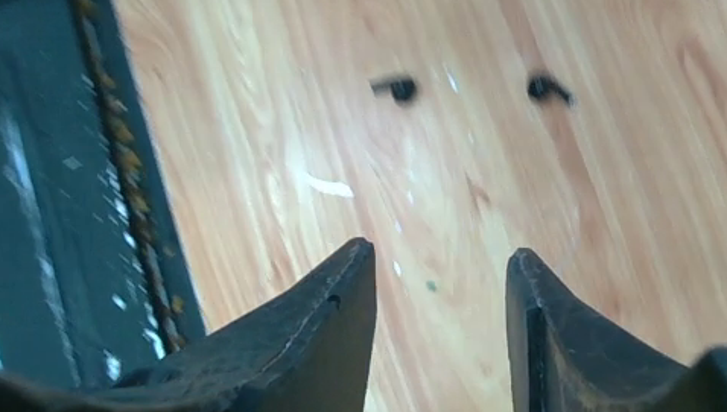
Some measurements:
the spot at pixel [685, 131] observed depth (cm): 38
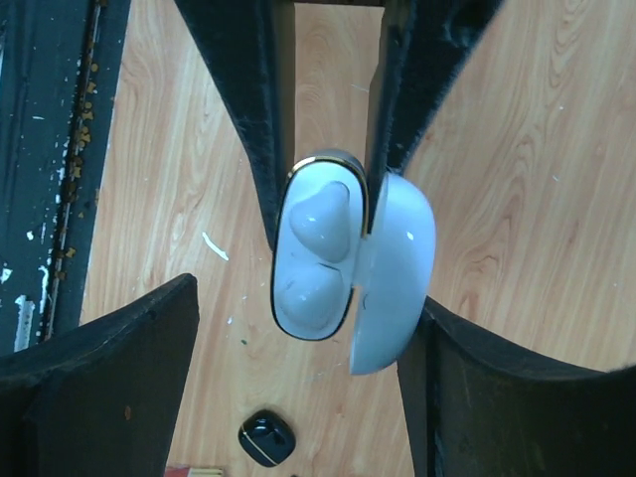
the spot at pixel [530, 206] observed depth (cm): 41
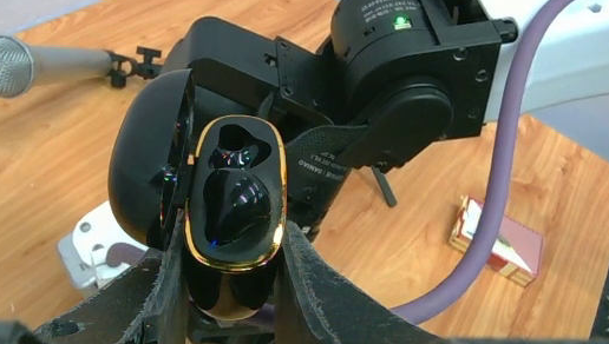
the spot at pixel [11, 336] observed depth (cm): 3
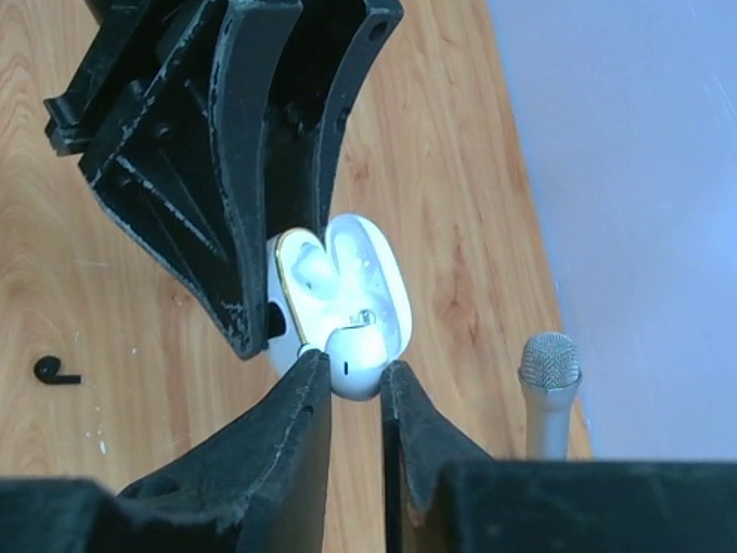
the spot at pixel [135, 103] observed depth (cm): 19
